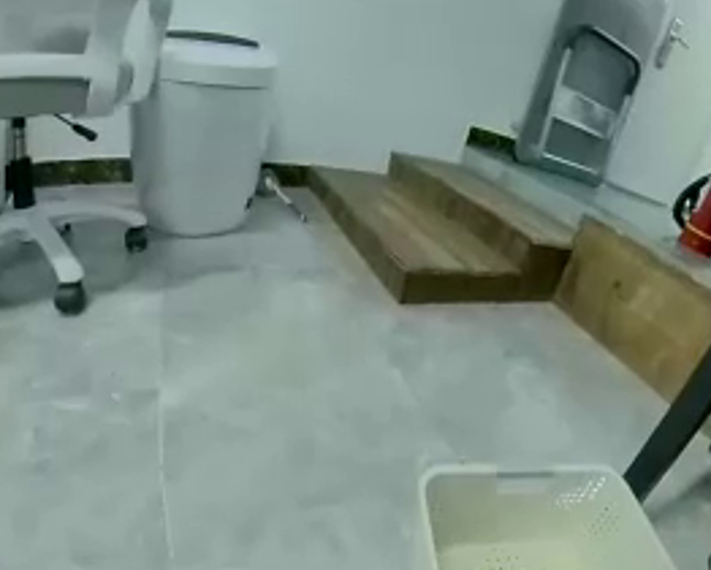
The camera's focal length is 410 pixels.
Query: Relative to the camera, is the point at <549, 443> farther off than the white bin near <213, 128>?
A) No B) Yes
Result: A) No
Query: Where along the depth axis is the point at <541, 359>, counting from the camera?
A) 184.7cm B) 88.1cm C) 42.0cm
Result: B) 88.1cm
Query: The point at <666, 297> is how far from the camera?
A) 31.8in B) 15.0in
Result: A) 31.8in
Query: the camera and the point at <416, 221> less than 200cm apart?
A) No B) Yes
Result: B) Yes
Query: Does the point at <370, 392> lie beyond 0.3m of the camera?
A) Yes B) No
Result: A) Yes
